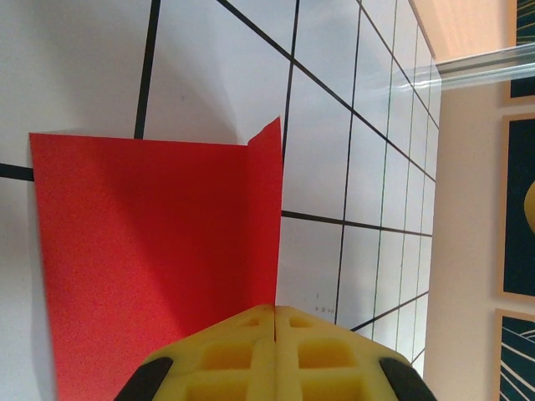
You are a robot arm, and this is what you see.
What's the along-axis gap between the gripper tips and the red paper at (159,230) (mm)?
Looks like 48 millimetres.

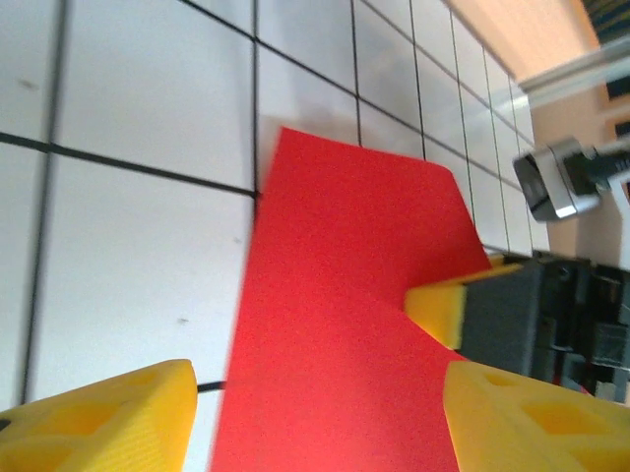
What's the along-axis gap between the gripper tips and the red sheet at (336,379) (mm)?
Looks like 88 millimetres.

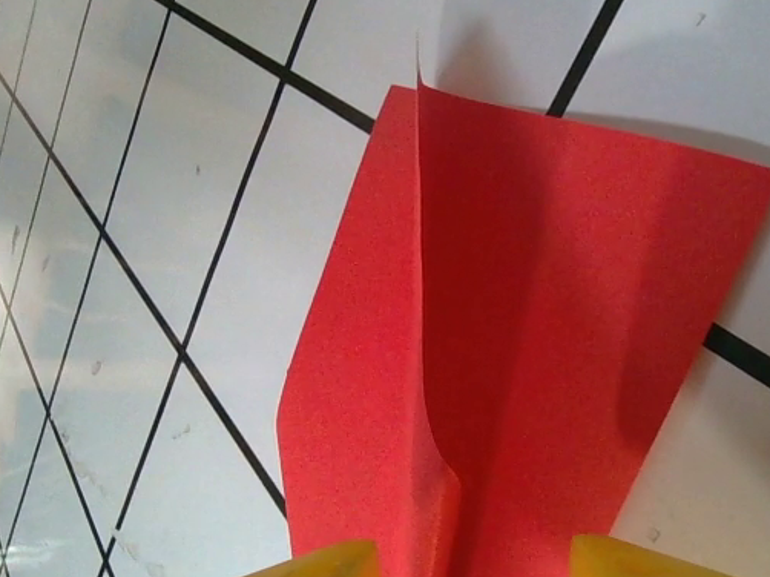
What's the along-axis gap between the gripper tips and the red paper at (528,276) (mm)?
Looks like 42 millimetres.

